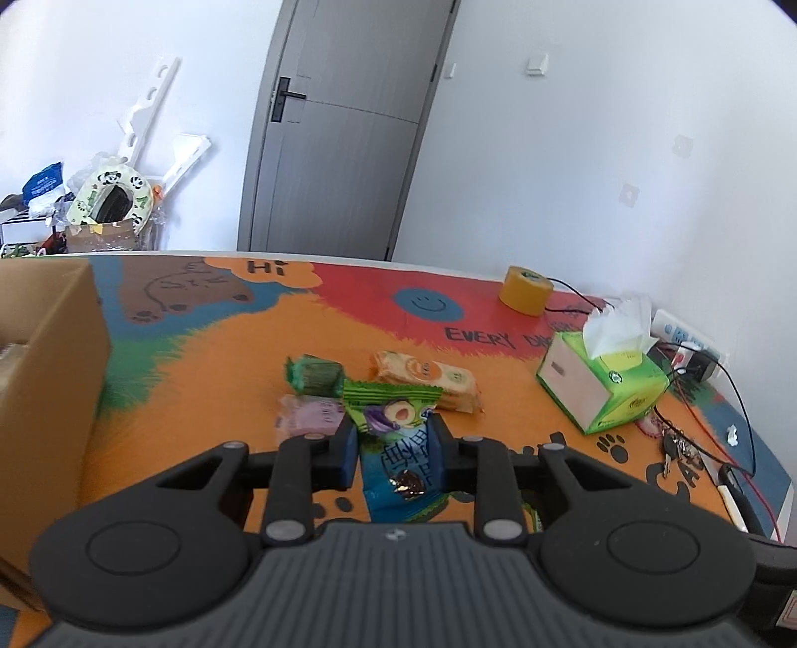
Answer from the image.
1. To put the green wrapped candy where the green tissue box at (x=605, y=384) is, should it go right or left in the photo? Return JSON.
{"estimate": "right"}
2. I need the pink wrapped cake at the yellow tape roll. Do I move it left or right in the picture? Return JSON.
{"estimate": "right"}
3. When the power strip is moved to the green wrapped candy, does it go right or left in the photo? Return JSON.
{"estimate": "left"}
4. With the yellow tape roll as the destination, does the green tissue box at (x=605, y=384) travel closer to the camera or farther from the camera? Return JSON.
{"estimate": "farther"}
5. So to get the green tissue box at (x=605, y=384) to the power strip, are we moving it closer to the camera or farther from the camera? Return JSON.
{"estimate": "farther"}
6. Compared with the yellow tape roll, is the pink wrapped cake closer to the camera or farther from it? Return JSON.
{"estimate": "closer"}
